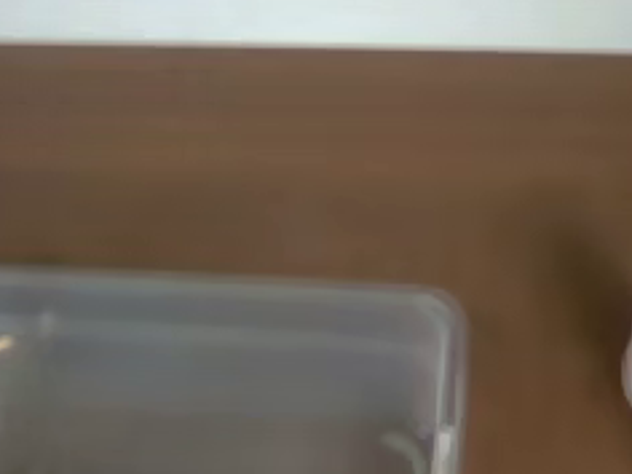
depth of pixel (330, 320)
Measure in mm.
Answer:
394
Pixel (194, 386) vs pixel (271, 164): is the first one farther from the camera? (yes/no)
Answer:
no
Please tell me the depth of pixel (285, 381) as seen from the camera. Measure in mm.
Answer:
437
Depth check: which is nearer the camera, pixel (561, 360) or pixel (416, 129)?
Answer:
pixel (561, 360)
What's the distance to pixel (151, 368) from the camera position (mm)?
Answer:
449
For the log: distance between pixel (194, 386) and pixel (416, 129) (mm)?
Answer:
257
